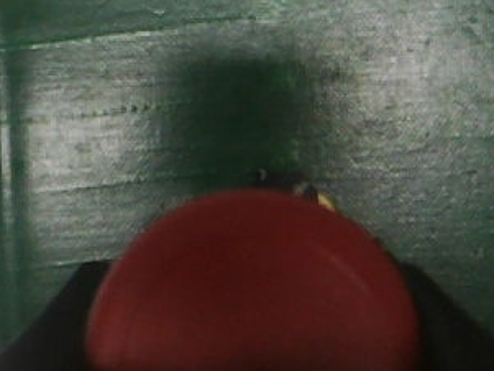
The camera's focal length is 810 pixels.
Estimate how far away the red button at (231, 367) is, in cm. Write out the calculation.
True size ≈ 3.7 cm
Edges: (91, 367), (416, 367)
Apparent size = 416 - 91 = 325 px
Depth = focal length × true size / apparent size = 810 × 3.7 / 325 = 9.2 cm
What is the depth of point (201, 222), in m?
0.100
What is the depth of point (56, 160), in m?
0.166
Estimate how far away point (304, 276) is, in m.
0.095
